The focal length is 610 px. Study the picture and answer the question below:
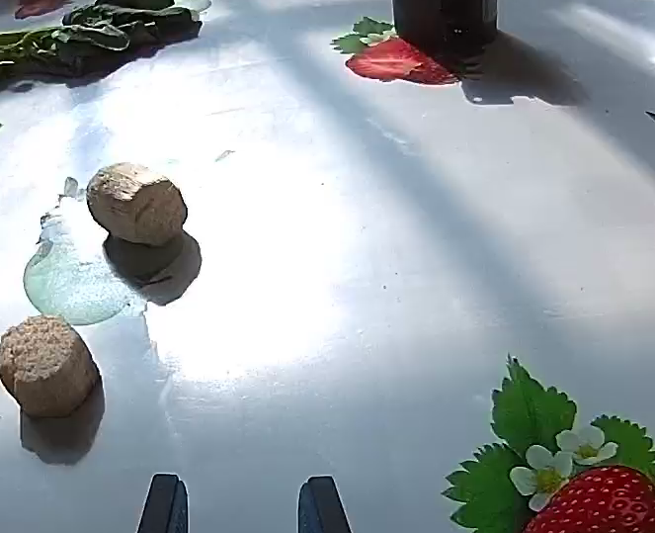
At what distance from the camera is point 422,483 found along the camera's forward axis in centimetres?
13.5

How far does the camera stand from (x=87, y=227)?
8.57 inches

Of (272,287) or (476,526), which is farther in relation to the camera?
(272,287)

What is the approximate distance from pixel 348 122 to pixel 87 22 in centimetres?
19.4

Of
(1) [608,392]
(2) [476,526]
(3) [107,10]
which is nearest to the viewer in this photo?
(2) [476,526]

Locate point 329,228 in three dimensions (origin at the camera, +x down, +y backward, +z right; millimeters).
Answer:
(-13, -204, 1)

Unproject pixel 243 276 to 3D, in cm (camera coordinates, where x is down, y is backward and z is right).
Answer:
(0.3, -19.1, -2.6)

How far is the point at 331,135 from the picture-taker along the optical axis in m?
0.25

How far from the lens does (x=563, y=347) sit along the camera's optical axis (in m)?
0.16

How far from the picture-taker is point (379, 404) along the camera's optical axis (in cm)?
15.2

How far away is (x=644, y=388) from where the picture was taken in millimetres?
148

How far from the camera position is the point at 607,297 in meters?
0.17

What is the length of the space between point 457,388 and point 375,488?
3.5 centimetres

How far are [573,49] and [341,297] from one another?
216 millimetres

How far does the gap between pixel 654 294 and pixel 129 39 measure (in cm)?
30.6

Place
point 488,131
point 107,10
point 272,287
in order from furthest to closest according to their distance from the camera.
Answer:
point 107,10 > point 488,131 > point 272,287

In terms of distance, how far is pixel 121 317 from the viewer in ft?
0.60

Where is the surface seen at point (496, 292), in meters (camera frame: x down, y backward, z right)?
(0.007, -0.177, 0.051)

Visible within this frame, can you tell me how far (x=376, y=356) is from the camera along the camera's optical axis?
0.16 meters

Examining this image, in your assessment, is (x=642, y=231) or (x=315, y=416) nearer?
(x=315, y=416)

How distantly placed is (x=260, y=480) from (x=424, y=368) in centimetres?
5.2

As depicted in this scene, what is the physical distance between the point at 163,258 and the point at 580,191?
0.15 m

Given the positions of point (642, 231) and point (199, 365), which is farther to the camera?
point (642, 231)
